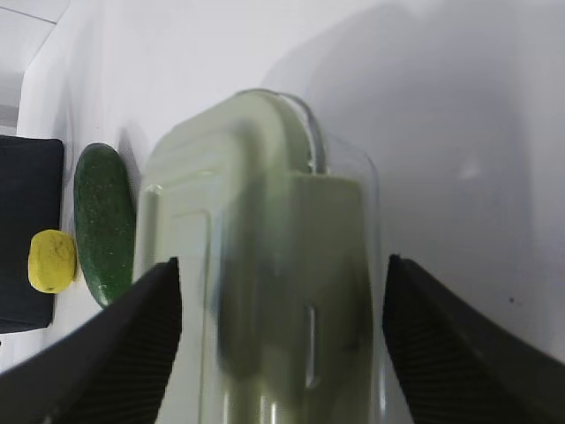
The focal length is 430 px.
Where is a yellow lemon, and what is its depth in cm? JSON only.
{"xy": [51, 262], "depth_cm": 43.9}
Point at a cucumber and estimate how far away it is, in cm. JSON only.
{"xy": [104, 215], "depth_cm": 31.3}
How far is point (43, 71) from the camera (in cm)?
76.7
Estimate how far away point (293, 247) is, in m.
0.10
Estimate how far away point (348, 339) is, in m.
0.11
